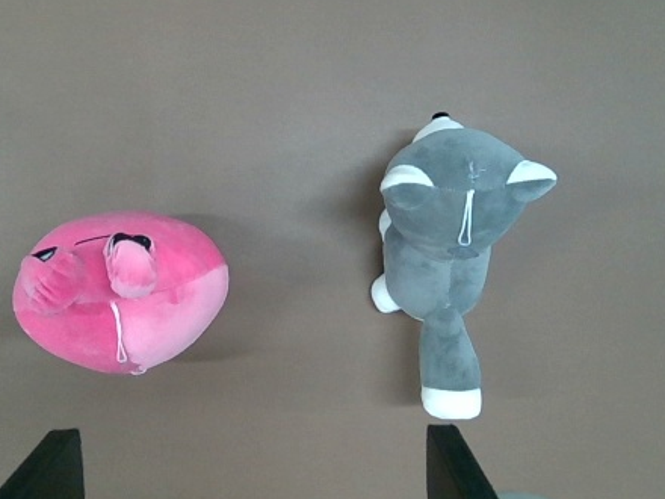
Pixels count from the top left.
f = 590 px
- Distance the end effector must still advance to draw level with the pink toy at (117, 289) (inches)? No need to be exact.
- 11 in.
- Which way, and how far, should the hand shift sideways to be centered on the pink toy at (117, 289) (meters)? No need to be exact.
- 0.12 m left.
